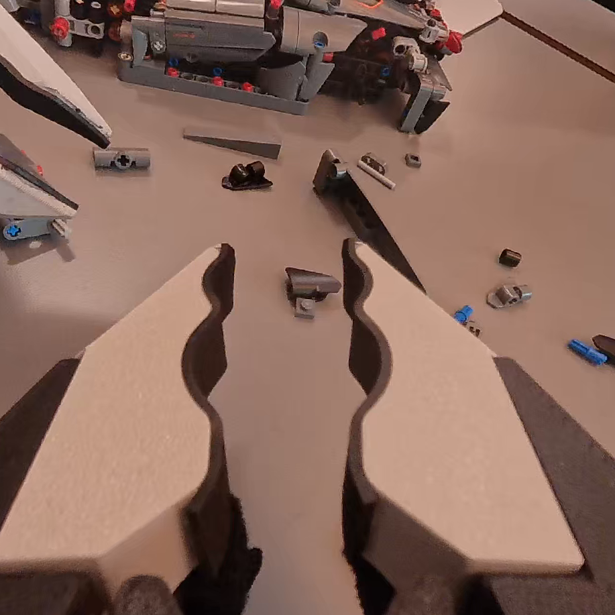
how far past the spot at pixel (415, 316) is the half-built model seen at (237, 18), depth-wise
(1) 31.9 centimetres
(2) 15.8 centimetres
2
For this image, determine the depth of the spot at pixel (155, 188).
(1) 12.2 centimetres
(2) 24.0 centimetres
2
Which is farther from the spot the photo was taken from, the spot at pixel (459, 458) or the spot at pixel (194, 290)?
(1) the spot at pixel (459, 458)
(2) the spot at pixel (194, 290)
2
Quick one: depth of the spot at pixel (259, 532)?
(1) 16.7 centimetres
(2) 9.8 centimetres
1
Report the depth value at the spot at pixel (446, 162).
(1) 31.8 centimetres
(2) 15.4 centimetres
1
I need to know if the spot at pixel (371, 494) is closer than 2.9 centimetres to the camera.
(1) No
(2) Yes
1
